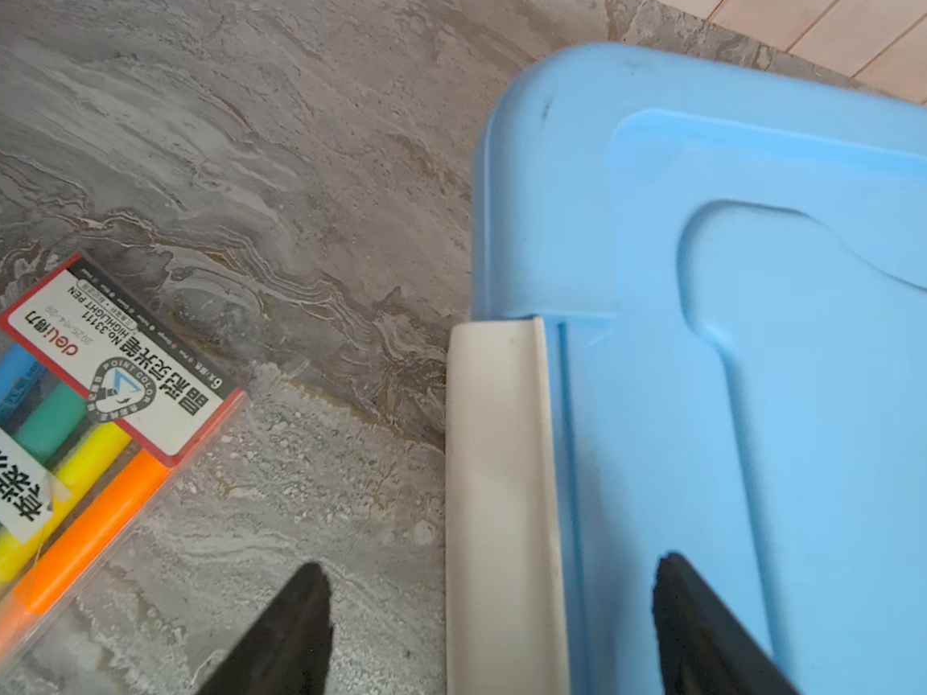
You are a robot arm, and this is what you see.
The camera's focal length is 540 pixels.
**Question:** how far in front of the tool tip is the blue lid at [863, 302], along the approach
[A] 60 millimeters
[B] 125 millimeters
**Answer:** A

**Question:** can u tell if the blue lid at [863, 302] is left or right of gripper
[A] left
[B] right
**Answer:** B

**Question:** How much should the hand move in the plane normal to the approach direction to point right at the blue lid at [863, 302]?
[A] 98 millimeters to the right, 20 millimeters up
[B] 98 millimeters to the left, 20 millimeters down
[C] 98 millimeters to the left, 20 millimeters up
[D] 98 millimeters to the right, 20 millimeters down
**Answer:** A

